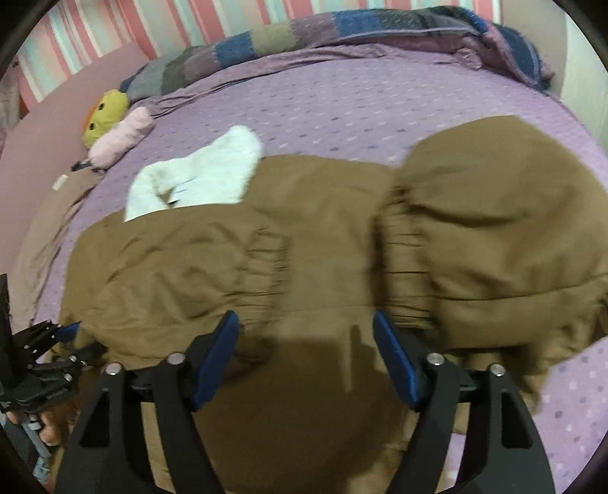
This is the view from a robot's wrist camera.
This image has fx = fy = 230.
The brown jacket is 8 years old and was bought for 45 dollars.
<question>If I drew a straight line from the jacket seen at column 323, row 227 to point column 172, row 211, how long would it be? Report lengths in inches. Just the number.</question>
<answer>6.4</answer>
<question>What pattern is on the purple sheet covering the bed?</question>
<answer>It has a pattern of small spots.</answer>
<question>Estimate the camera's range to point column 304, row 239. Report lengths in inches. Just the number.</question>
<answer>7.5</answer>
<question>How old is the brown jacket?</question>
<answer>8 years old</answer>
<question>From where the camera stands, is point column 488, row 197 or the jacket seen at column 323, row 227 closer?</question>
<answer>point column 488, row 197</answer>
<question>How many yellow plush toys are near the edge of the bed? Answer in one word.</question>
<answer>One</answer>
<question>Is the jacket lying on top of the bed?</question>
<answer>Yes, the jacket is spread out on the bed.</answer>
